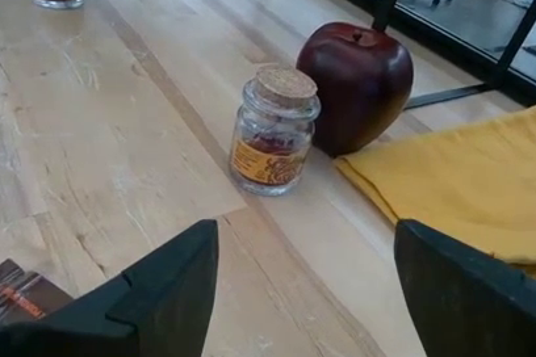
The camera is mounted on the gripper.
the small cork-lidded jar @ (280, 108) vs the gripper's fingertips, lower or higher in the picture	higher
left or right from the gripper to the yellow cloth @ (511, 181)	right
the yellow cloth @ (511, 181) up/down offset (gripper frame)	5.1 cm down
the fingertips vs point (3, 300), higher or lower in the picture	higher
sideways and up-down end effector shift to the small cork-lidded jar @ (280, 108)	0.7 cm to the left / 1.1 cm up
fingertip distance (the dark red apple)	14.1 cm
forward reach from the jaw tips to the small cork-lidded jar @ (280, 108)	10.4 cm
